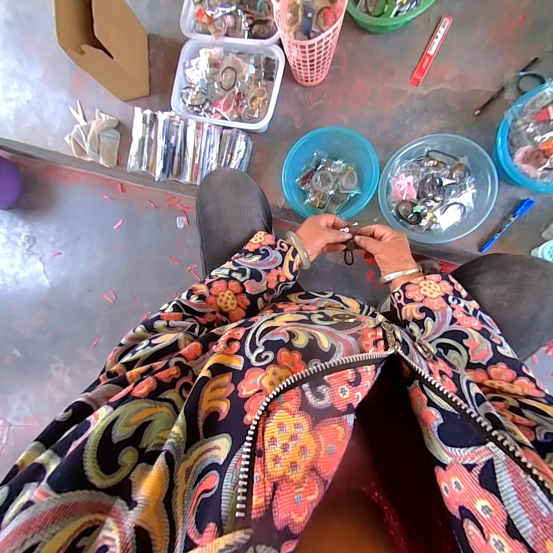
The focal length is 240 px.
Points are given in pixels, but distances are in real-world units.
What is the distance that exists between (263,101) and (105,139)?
0.505 m

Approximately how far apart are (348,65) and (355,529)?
34.36 inches

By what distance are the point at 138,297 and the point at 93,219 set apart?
15.75 inches

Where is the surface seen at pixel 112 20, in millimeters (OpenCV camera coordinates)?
(-410, -639, 590)

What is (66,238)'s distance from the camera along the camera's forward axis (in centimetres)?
100.3

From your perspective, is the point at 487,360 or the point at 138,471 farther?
the point at 487,360

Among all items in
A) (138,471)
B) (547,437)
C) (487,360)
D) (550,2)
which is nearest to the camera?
(138,471)

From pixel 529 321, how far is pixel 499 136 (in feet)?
1.437

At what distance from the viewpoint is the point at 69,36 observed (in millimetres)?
561

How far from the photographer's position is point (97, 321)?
101.0 centimetres

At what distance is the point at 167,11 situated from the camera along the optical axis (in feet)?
2.349

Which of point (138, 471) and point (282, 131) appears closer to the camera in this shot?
point (138, 471)

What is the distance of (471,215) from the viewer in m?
0.550

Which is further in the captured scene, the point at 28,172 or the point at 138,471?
the point at 28,172

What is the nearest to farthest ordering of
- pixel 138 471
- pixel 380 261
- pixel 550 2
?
1. pixel 138 471
2. pixel 380 261
3. pixel 550 2

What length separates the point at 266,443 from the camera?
0.405 ft

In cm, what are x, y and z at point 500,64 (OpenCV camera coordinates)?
(54.9, -52.0, 58.0)

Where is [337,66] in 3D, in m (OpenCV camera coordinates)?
(0.164, -0.564, 0.634)

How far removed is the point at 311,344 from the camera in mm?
215

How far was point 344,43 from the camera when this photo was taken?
2.069 feet

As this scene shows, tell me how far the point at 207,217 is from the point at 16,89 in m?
1.033

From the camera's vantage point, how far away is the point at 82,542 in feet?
0.378

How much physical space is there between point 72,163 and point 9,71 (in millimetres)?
317
